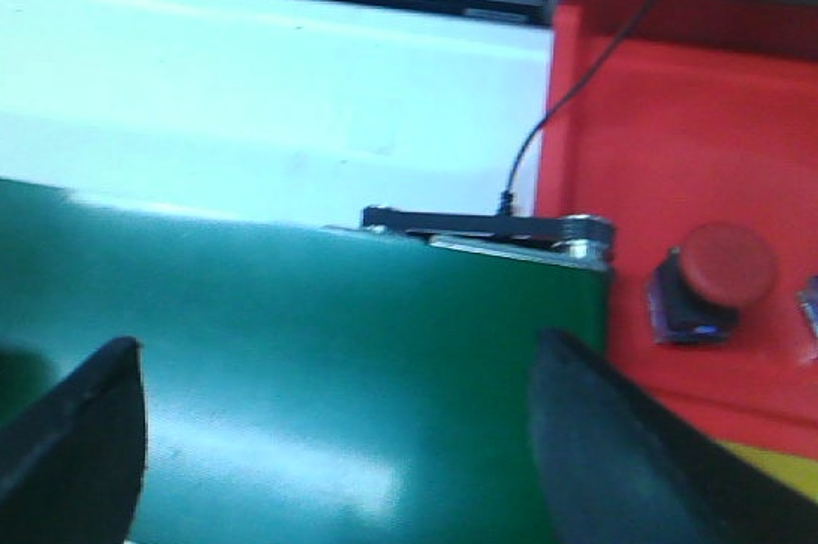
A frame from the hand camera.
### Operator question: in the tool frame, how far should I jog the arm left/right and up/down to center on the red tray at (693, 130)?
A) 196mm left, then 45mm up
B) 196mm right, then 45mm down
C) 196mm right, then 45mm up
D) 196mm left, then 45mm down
B

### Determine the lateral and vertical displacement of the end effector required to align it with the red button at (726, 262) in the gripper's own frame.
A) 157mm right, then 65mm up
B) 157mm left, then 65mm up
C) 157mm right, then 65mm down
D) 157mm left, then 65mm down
C

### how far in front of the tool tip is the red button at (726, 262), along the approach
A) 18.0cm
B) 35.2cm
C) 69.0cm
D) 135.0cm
A

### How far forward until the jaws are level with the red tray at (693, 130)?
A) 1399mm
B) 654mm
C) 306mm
C

